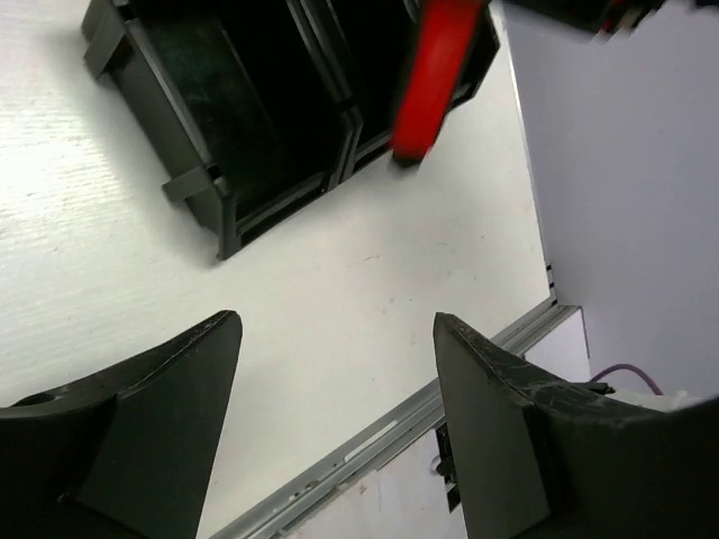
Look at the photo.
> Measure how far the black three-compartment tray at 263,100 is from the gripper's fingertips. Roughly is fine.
approximately 27 centimetres
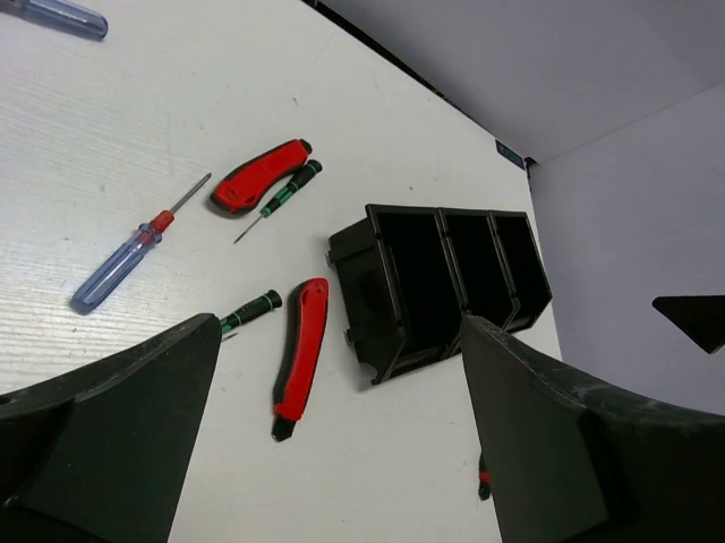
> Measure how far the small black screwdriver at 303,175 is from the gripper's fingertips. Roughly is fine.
approximately 36 centimetres
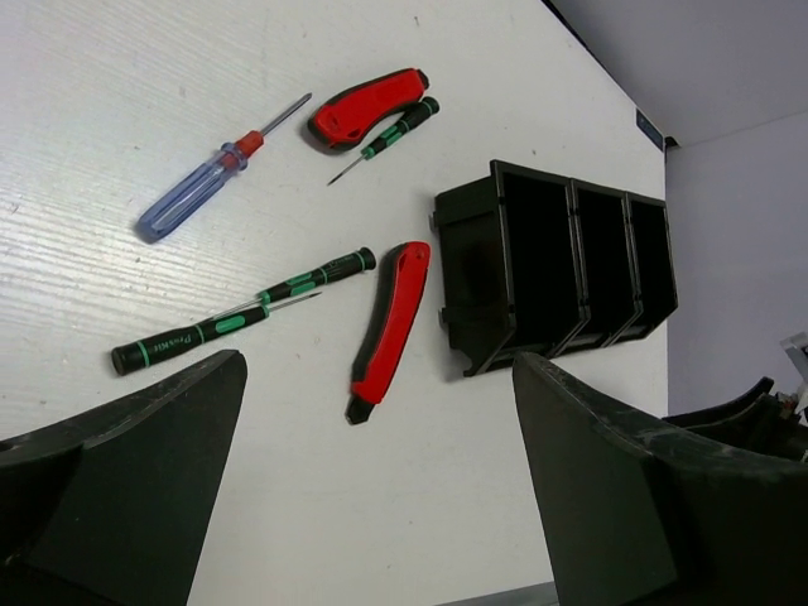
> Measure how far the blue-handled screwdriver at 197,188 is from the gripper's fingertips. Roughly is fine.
approximately 22 centimetres
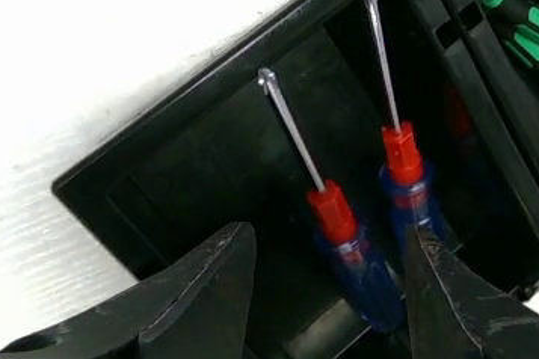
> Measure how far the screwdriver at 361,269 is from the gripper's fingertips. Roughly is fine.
approximately 8 centimetres
